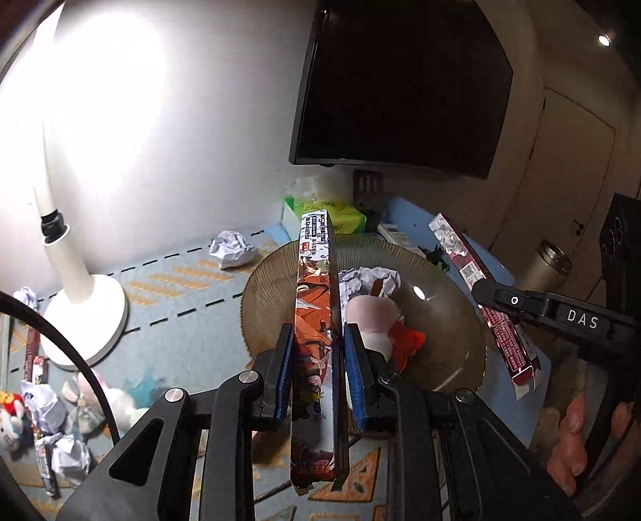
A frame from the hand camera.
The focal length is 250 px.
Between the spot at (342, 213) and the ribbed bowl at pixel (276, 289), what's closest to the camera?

The ribbed bowl at pixel (276, 289) is closer.

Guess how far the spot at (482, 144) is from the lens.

Roughly 60.7 cm from the viewpoint.

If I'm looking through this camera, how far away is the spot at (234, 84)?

The spot at (234, 84) sits about 26.4 cm away.

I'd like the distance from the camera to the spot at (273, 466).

Its depth is about 16.3 cm.

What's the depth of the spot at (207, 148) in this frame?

It's about 30.5 cm away.

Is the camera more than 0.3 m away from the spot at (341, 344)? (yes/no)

no

